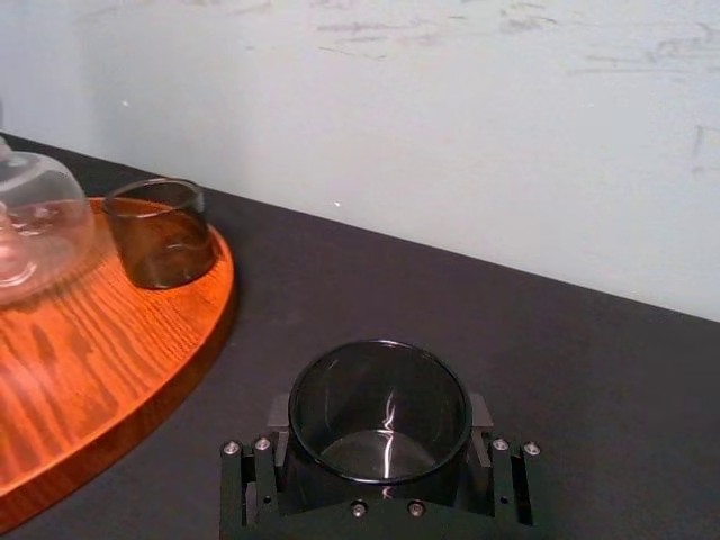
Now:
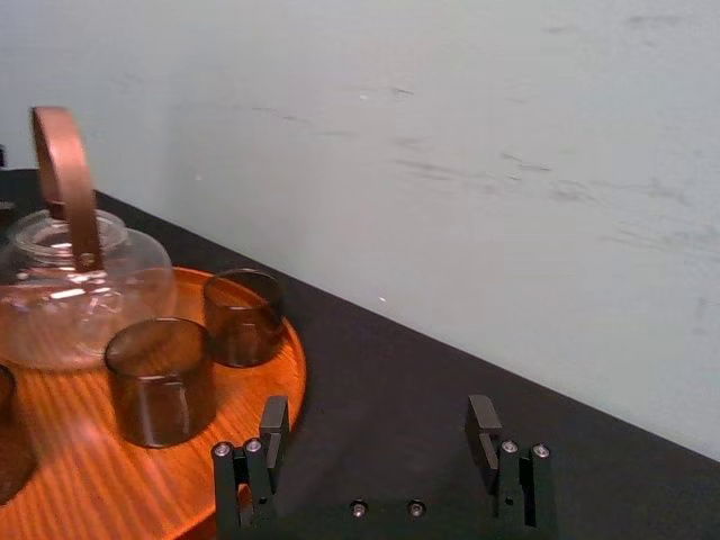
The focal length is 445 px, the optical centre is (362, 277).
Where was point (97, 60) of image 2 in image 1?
out of view
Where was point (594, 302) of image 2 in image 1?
[569, 158]
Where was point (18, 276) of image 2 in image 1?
out of view
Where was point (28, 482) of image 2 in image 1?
out of view
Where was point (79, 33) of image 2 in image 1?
out of view
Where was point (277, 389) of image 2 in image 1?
[203, 305]
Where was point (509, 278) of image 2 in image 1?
[467, 149]
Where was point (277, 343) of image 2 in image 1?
[209, 259]
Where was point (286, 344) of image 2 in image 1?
[217, 259]
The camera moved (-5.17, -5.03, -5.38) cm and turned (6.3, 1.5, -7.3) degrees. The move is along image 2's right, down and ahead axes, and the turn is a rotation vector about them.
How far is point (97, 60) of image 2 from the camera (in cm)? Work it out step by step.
Same point in image 1: out of view, so can't triangulate
Depth by eye ≈ 61.8 cm
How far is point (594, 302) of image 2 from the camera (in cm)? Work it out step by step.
Same point in image 1: (569, 158)
Lens distortion: small
Without the rotation = (569, 158) rotated by (-6.3, -1.5, 7.3) degrees = (561, 236)
Disparity in y = 236 − 302 = -66 px
Pixels from centre = 236 − 277 = -41 px
Depth = (focal length × move down − pixels from centre × move ahead) / disparity = (445 × (-5.03) − (-41) × (-5.38)) / (-66) = (-2238.35 − 220.58) / (-66) = -2458.93 / (-66) = 37.3 cm
